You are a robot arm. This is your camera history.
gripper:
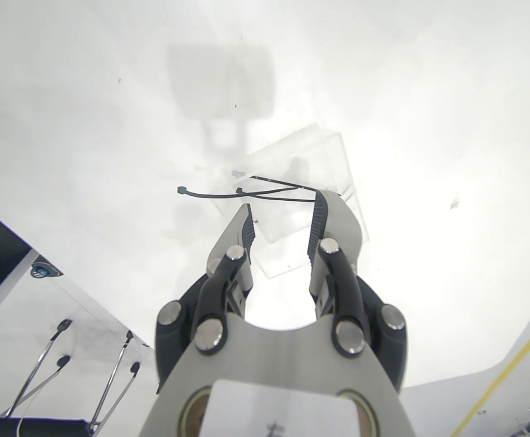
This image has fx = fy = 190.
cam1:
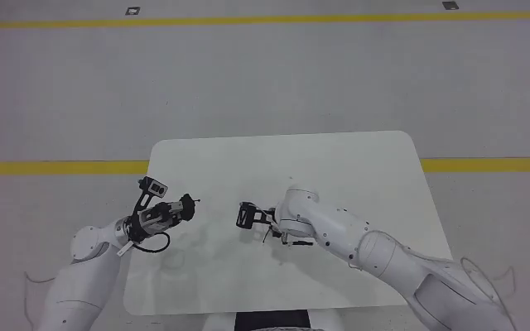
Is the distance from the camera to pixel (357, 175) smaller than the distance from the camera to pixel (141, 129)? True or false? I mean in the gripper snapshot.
False

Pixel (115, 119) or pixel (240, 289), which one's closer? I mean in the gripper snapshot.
Pixel (240, 289)

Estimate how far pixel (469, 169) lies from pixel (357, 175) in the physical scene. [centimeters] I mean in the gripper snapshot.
10.7 cm

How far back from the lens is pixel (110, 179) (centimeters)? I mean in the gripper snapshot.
15.1 cm

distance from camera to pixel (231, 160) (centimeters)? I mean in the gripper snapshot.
15.2 cm

